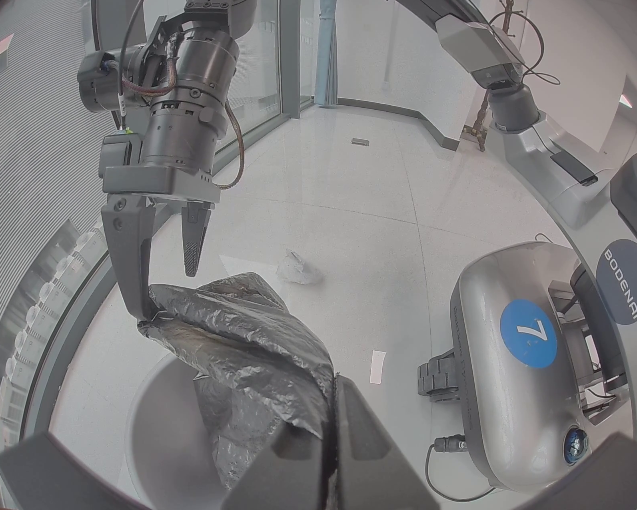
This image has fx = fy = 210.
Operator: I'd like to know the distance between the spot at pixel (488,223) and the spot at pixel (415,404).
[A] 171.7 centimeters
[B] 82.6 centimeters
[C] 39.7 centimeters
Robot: B
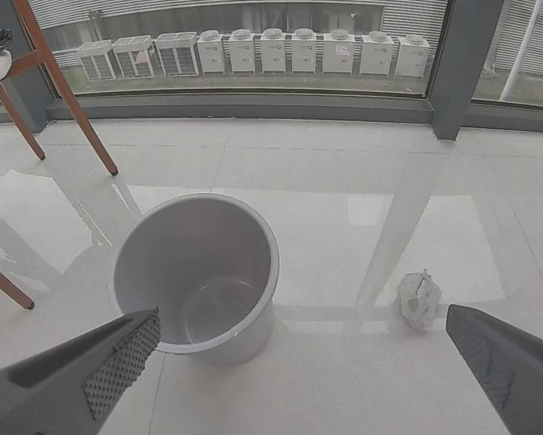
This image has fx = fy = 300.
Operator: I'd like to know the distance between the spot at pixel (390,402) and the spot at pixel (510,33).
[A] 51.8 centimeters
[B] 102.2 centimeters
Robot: B
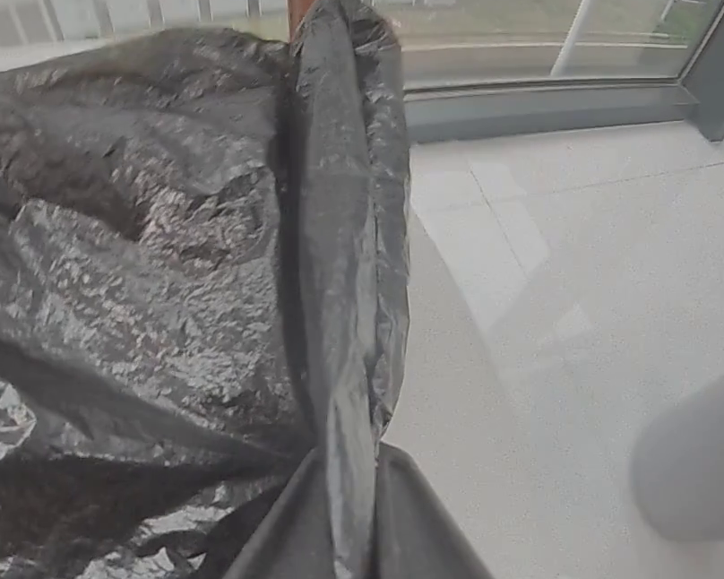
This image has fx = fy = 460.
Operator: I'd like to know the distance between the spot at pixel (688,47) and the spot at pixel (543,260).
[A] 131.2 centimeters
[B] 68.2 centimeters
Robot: B
